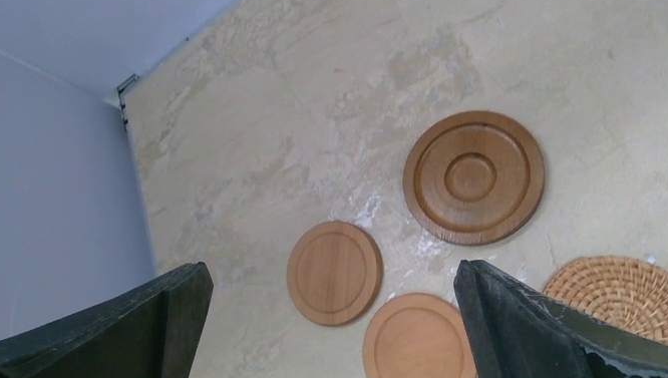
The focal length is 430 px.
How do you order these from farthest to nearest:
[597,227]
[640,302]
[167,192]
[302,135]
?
[167,192] → [302,135] → [597,227] → [640,302]

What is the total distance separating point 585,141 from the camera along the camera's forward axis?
308 millimetres

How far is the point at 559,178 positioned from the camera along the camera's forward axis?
30.9cm

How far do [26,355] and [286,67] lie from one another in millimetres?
432

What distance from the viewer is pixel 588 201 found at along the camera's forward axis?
0.970 feet

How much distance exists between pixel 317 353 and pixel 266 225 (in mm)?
132

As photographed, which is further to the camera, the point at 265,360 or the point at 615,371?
the point at 265,360

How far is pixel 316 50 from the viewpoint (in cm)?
46.0

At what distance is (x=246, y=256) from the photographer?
1.402 feet

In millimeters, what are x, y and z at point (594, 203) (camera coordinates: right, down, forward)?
(184, 10, 293)

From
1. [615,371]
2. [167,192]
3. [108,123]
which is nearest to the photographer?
[615,371]

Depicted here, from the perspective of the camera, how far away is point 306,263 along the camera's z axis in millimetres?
386

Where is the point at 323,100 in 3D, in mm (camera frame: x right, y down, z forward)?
(-10, -88, 436)

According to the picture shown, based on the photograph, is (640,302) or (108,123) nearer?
(640,302)

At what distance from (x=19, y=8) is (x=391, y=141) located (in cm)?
45.1

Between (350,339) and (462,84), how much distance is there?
236 millimetres

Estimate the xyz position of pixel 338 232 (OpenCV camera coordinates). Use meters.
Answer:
(0.004, 0.038, 0.379)

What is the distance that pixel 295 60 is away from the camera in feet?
1.545

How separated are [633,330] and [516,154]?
0.463 ft

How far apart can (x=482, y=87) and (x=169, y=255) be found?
364mm

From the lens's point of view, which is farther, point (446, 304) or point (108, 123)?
point (108, 123)

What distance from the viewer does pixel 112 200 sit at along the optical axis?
1.753ft

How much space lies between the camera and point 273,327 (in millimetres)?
390
